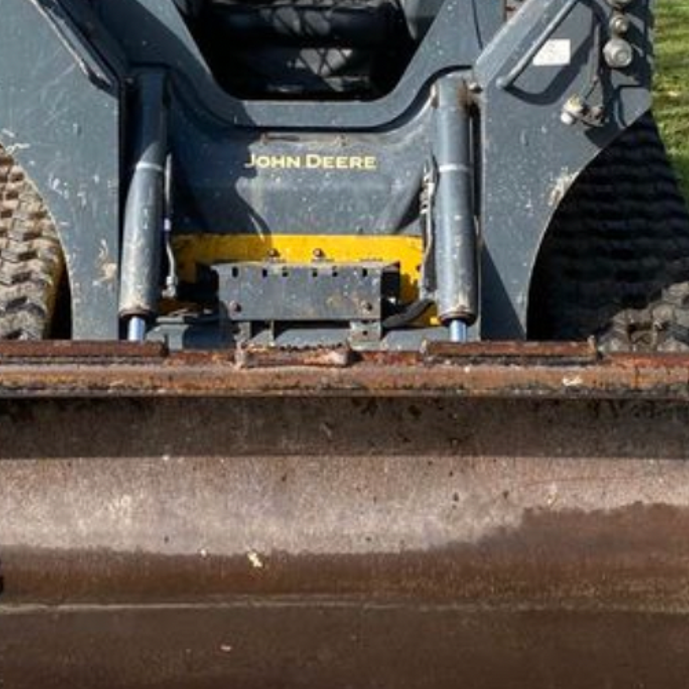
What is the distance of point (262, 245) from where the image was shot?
14.7 ft

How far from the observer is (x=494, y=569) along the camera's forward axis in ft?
12.0

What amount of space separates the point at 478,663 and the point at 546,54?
1569 millimetres

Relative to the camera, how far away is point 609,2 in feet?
13.3

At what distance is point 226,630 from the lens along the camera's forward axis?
11.5ft

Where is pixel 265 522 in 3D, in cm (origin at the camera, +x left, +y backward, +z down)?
(18, -366, 40)

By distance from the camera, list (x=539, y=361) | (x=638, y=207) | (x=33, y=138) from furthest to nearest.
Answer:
(x=638, y=207) > (x=33, y=138) > (x=539, y=361)

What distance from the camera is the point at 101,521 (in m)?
3.64

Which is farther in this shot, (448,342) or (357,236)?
(357,236)

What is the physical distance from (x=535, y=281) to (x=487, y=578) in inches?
51.6

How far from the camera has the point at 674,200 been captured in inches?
196

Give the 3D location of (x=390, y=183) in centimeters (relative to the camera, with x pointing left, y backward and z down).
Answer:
(-13, -446, -45)

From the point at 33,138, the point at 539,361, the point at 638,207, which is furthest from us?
the point at 638,207

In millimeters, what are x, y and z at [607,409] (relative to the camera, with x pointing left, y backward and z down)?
(-581, -3629, 142)

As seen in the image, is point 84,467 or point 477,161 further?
point 477,161

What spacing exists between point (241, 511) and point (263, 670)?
408mm

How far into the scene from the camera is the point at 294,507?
3.66 metres

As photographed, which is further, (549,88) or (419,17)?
(419,17)

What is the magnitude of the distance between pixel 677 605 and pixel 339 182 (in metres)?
1.52

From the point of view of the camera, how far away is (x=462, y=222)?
421 cm

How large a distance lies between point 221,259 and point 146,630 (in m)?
1.29

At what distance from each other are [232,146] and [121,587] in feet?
4.67

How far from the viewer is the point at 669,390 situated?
3480 mm
